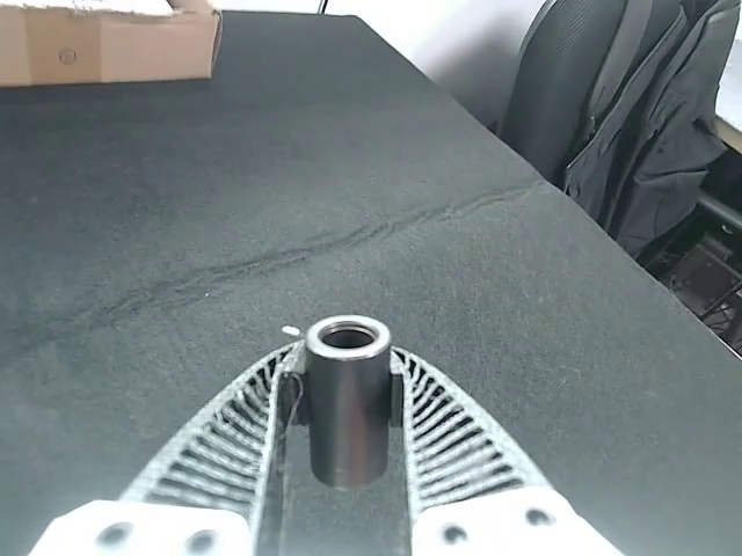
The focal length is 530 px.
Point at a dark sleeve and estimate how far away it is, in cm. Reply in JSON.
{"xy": [346, 407], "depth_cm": 12.0}
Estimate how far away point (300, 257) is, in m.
0.333
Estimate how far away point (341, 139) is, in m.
0.447
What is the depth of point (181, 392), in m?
0.247
